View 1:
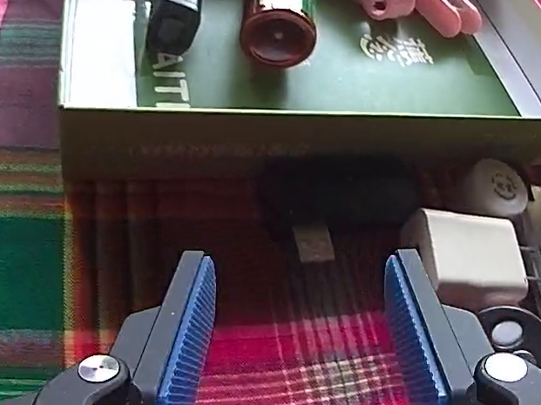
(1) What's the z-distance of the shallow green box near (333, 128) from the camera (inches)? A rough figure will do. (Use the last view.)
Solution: around 7 inches
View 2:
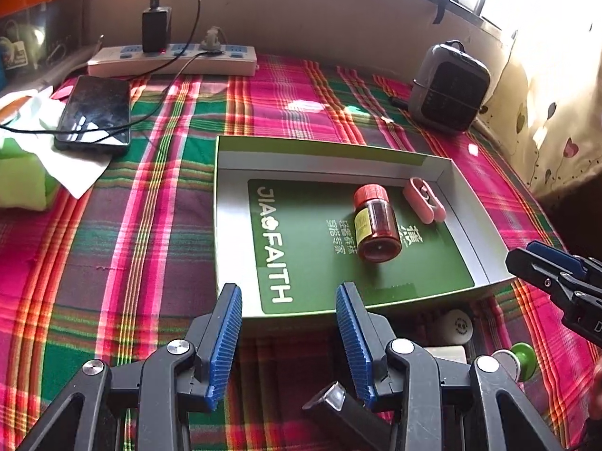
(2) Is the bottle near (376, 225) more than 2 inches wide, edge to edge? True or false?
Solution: false
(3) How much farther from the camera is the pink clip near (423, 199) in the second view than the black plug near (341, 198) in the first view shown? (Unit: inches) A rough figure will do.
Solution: 3 inches
